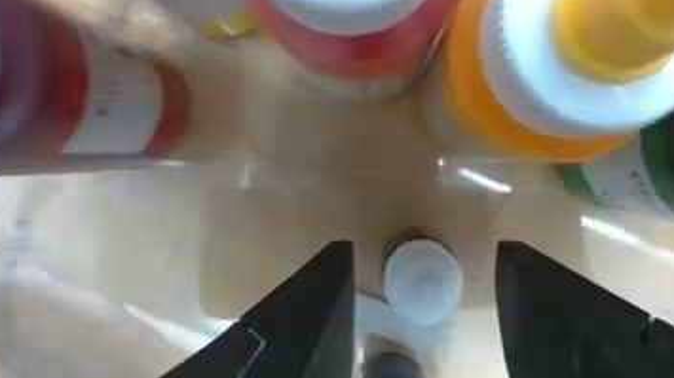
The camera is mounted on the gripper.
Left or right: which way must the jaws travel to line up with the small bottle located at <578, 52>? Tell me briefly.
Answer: It's right for the small bottle located at <578, 52>.
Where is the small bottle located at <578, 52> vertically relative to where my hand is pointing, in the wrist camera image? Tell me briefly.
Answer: Approximately 1.7 inches up.
